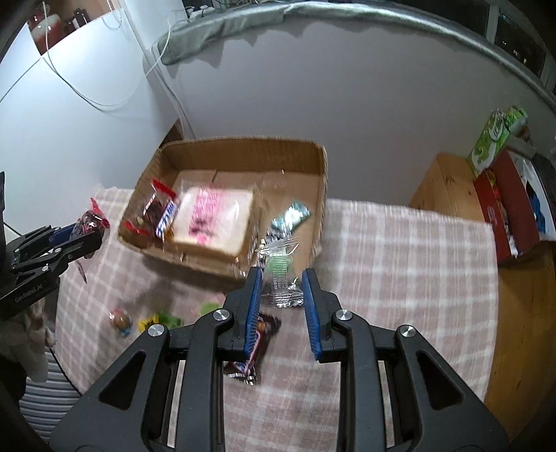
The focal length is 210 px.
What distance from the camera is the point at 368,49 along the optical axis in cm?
37.1

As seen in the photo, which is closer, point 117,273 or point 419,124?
point 117,273

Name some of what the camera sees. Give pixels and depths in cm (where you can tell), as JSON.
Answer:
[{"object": "wrapped pink-printed bread", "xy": [215, 217], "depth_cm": 23.8}, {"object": "silvery green packet", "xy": [290, 217], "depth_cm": 25.8}, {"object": "red-edged snack pack", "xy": [156, 205], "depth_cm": 26.9}, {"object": "checked tablecloth", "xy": [400, 250], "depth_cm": 22.9}, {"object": "cardboard box", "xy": [243, 163], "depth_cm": 30.1}, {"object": "chocolate bar", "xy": [255, 347]}]

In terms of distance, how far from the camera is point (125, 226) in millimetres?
240

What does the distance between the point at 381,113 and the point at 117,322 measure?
79.0cm

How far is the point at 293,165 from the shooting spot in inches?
11.21

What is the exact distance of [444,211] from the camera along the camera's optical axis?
54.3cm

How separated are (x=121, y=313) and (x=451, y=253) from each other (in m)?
0.476

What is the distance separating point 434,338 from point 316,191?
243 millimetres

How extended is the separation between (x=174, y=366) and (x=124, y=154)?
64.2 cm

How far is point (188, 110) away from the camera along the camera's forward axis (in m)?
0.659

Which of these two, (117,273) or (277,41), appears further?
(277,41)

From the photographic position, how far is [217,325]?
0.234 ft

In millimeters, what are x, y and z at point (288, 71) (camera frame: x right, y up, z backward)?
(27, 407, -488)

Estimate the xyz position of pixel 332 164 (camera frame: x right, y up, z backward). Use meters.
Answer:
(0.208, 0.212, -0.796)

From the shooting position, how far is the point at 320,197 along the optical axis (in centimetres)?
22.5

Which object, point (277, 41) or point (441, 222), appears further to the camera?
point (277, 41)

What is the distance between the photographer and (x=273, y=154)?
0.278 meters
